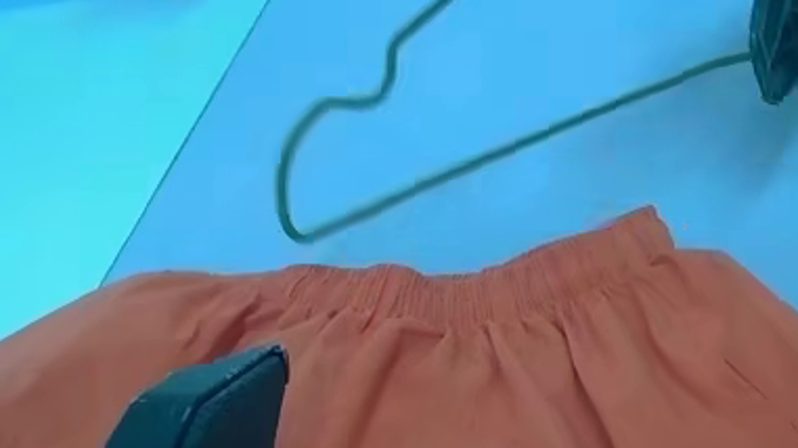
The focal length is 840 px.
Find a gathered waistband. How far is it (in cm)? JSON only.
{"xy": [572, 266], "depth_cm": 33.8}
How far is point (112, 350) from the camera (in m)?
0.333
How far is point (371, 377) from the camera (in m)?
0.319
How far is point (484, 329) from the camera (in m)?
0.337
